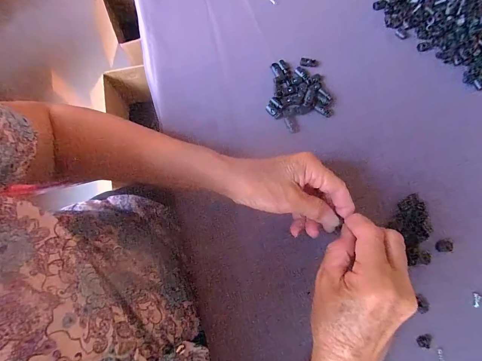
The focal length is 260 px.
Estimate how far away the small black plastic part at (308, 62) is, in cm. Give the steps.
Opposite edges: (299, 61), (319, 64)
Physical size ≈ 2.7 cm
Size in the image = √((319 - 299)² + (64 - 61)²) = 20 px
Distance = focal length · physical size / size in the image = 260 · 2.7 / 20 = 35.1 cm
